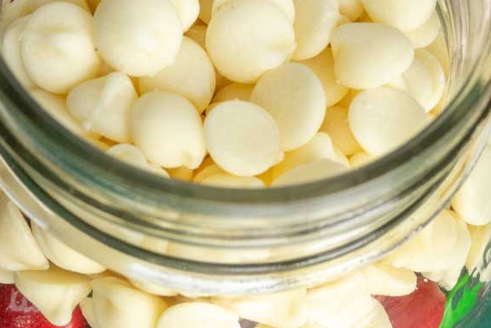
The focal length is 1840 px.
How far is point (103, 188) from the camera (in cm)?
22.7
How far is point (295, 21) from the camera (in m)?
0.257
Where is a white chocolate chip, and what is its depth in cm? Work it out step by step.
Location: (58, 46)
Edges: (55, 3), (60, 93)
Apparent span = sqrt((60 - 55)**2 + (93 - 3)**2) = 90 px
Actual span ~ 1.2 cm
Depth = focal length * actual span / apparent span = 1840 * 1.2 / 90 = 24.5 cm
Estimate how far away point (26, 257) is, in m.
0.253
